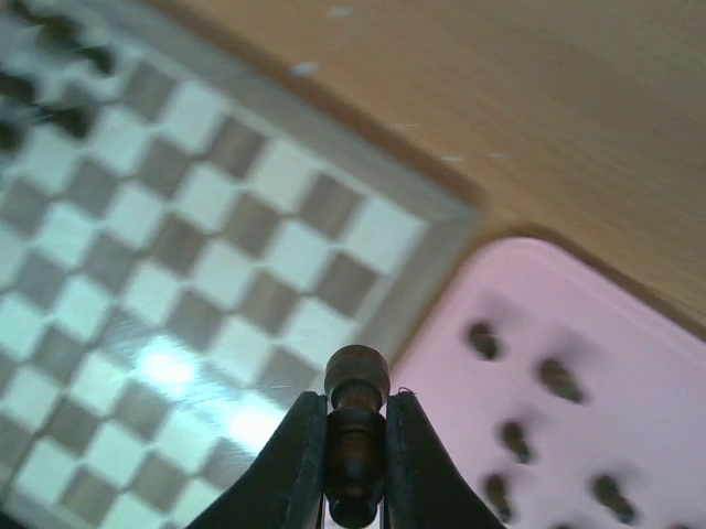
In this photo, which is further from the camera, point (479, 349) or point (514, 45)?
point (514, 45)

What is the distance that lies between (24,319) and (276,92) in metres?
0.191

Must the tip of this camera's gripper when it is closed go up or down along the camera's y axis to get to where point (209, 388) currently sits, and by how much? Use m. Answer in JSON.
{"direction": "down", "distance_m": 0.035}

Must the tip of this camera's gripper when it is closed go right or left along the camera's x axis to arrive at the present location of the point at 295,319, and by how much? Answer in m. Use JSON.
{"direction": "left", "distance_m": 0.032}

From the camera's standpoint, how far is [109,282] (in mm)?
238

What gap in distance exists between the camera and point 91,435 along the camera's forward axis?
0.243 meters

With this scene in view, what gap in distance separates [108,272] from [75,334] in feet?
0.133

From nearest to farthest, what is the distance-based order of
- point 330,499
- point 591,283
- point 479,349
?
point 330,499 < point 479,349 < point 591,283

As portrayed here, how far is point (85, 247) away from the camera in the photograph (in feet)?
0.780

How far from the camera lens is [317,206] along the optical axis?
0.749 ft

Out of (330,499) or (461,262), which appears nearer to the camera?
(330,499)

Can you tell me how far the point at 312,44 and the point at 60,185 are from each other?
16.3 centimetres

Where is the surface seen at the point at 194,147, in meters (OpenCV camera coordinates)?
(-0.085, -0.063, 0.231)

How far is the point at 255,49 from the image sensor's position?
25.0cm

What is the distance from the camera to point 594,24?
236 millimetres

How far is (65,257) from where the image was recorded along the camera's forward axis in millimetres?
239

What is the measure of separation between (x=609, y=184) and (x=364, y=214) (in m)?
0.139

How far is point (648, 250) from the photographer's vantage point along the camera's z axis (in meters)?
0.240

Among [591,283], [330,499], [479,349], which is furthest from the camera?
[591,283]

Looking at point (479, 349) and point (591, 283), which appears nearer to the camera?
point (479, 349)

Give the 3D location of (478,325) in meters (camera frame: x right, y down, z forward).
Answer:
(0.071, 0.035, 0.247)

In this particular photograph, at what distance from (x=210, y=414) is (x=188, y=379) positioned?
23 millimetres

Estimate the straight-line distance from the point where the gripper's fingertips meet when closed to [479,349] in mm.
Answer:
138

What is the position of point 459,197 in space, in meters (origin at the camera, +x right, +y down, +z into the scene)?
(0.061, -0.038, 0.247)

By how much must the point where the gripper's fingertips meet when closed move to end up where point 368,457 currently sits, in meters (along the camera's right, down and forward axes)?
(0.002, 0.003, -0.014)

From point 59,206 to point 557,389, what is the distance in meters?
0.285

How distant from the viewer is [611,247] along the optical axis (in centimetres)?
24.2
